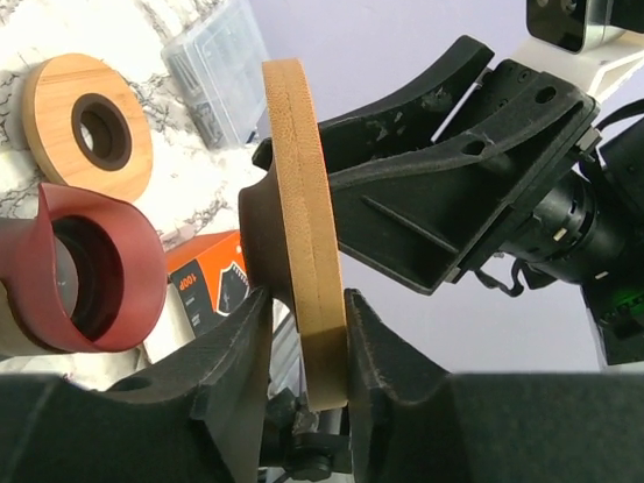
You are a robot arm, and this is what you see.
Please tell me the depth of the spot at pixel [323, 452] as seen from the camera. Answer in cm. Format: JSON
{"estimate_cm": 46.5}
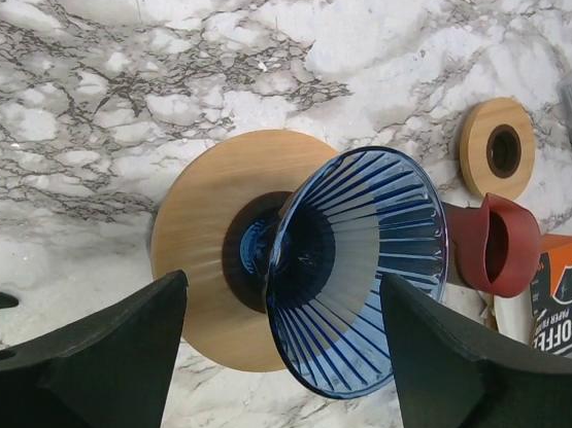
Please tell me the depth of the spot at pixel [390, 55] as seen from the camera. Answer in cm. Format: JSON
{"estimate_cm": 40.3}
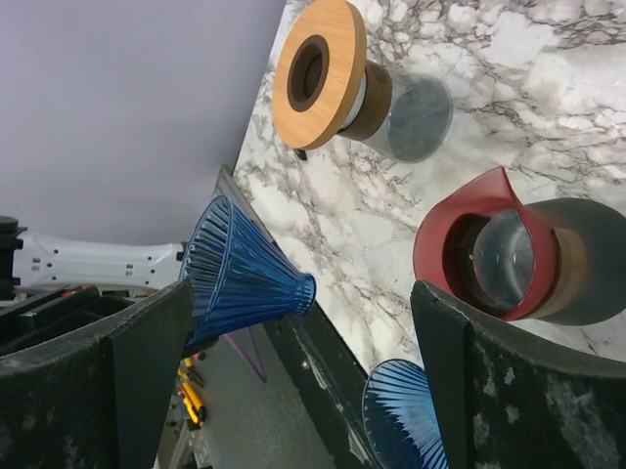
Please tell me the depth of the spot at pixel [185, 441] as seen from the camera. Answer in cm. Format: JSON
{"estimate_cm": 88.0}
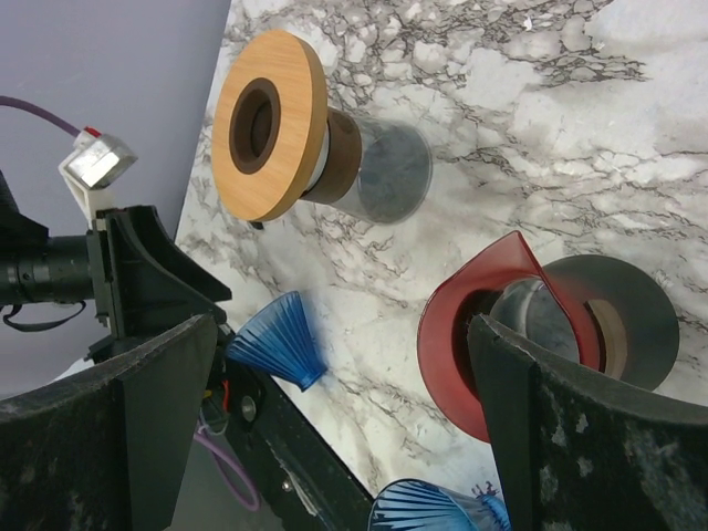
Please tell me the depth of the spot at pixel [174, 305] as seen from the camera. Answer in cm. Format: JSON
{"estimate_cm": 35.5}
